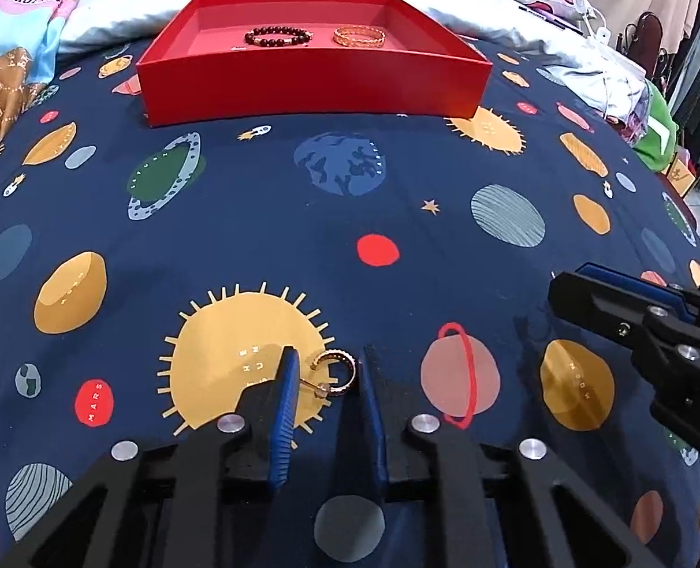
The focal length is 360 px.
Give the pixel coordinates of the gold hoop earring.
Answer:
(338,373)

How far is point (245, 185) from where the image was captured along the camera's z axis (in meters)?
0.173

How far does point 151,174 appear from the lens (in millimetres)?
172

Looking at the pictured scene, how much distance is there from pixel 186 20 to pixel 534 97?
37.1 centimetres

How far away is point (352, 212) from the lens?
173mm

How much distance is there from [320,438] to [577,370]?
0.121 meters

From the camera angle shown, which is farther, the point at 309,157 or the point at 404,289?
the point at 309,157

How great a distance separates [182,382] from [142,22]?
42.1 cm

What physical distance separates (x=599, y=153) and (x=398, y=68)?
0.729ft

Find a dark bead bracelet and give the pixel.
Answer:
[278,36]

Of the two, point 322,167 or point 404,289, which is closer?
point 404,289

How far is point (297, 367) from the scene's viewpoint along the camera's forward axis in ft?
0.381

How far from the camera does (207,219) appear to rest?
0.159 meters

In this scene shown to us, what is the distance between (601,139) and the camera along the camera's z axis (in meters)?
0.289

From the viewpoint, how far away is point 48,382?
0.102 m

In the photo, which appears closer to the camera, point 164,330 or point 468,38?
point 164,330

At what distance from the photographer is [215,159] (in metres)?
0.183

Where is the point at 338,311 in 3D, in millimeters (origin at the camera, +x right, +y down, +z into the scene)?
(-5, 11, 143)

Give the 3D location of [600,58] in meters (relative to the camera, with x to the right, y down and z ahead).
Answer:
(0.557, -0.470, 0.504)
